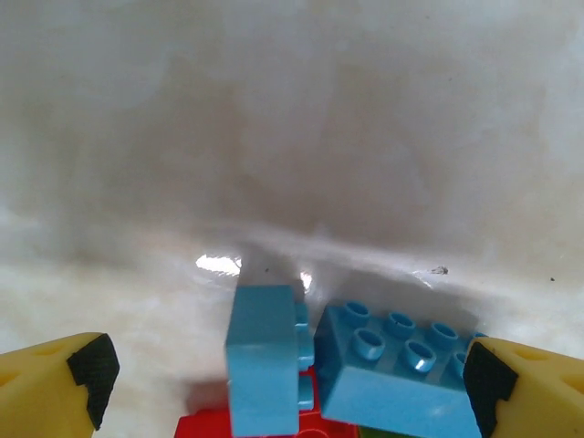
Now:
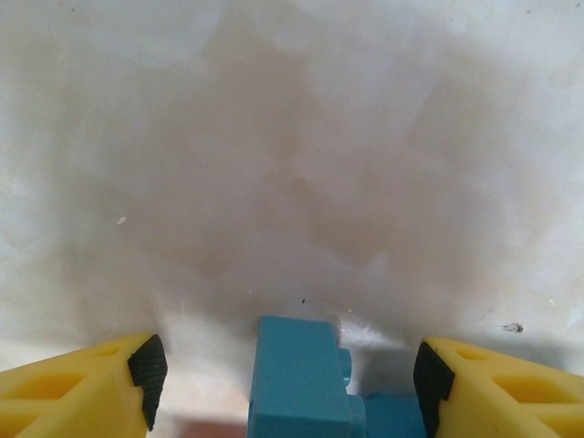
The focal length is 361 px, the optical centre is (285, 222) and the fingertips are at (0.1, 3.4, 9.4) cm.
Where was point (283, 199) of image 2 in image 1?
[237, 192]
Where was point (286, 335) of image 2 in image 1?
[254, 297]
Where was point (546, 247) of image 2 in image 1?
[449, 202]
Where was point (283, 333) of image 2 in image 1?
[251, 296]
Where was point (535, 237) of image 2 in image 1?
[438, 195]
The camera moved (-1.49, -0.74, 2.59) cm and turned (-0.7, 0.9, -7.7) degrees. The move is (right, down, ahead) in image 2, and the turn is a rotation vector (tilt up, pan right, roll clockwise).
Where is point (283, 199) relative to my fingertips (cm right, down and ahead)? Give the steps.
Match in image 1: (237, 192)
Lens distortion: small
Corrected for the turn = (237, 192) rotated by (0.7, -0.9, 7.7) degrees = (236, 181)
Parallax in x = 236 - 283 = -47 px
Pixels from centre = 236 - 285 = -49 px
Depth = (focal length * move right - pixels from centre * move ahead) / parallax = (361 * (-1.49) - (-49) * 2.59) / (-47) = (-537.89 - (-126.91)) / (-47) = -410.98 / (-47) = 8.7 cm
Right of the camera = (x - centre x) * depth / focal length = (283 - 285) * 8.7 / 361 = 0.0 cm
Down from the camera = (y - centre y) * depth / focal length = (199 - 222) * 8.7 / 361 = -0.6 cm
From the fingertips = (right, down, depth) - fingertips = (0.0, -0.6, 8.7) - (0.1, 3.4, 9.4) = (-0.1, -4.0, -0.7) cm
Between the fingers? no
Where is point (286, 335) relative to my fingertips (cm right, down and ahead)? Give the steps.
Match in image 1: (254, 297)
Lens distortion: small
Corrected for the turn = (254, 297) rotated by (0.7, -0.9, 7.7) degrees = (239, 287)
Parallax in y = 287 - 335 = -48 px
Pixels from centre = 287 - 222 = 65 px
Depth = (focal length * move down - pixels from centre * move ahead) / parallax = (361 * (-0.74) - 65 * 2.59) / (-48) = (-267.14 - 168.35) / (-48) = -435.49 / (-48) = 9.1 cm
Right of the camera = (x - centre x) * depth / focal length = (286 - 285) * 9.1 / 361 = 0.0 cm
Down from the camera = (y - centre y) * depth / focal length = (335 - 222) * 9.1 / 361 = 2.8 cm
From the fingertips = (right, down, depth) - fingertips = (0.0, 2.8, 9.1) - (0.1, 3.4, 9.4) = (-0.1, -0.6, -0.3) cm
Between the fingers? yes
